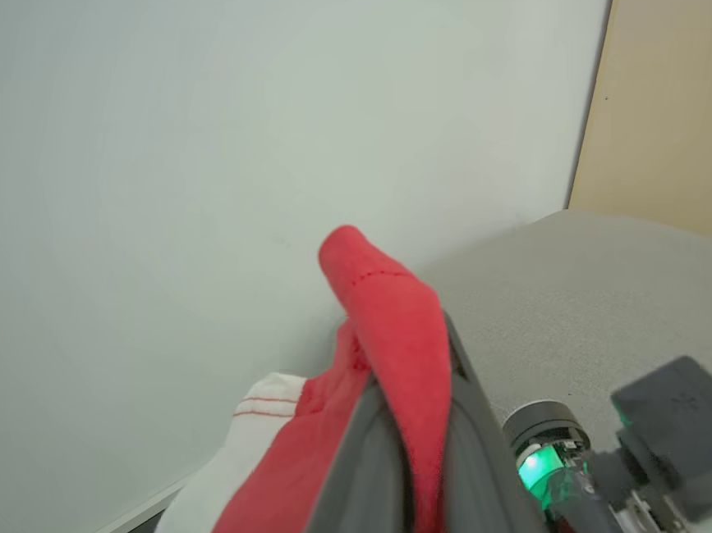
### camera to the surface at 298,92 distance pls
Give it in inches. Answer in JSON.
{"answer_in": 25.4}

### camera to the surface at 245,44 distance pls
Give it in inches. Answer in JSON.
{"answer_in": 22.5}

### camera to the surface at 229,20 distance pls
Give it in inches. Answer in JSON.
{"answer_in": 21.6}

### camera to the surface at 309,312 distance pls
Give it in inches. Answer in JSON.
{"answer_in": 30.5}

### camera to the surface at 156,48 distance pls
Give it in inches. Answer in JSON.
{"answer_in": 19.9}

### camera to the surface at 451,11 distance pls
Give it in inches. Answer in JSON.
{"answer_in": 32.4}

